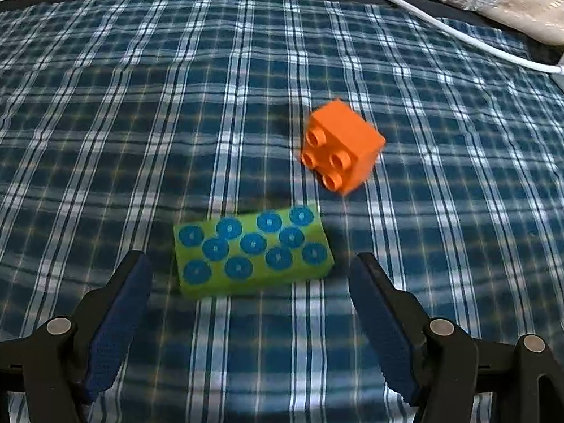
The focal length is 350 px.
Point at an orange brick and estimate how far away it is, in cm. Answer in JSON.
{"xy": [341, 144], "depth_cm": 14.5}
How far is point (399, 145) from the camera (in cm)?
18.4
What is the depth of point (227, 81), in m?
0.208
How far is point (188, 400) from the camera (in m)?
0.105
